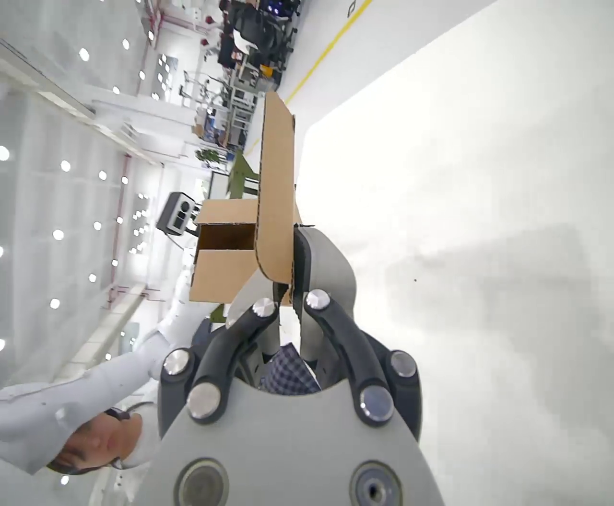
Are the camera and the spot at 289,257 separated by more than 0.25 m? -> no
Say the depth of the spot at 116,79. -> roughly 4.42 m
How far is the spot at 123,75 to the spot at 384,230? -> roughly 6.78 m
Guess how far the spot at 66,250 is from the lens. -> roughly 3.99 m
How much more distant from the viewpoint is the spot at 123,75 than the spot at 109,23? -> roughly 0.73 m
How far is the spot at 384,230 from where the picture was taken? -> roughly 0.34 m
Tell me the distance from the camera to the spot at 175,425. -> roughly 0.05 m
Roughly how far is the spot at 116,79 from the spot at 175,425 in the actual scene? -> roughly 6.72 m
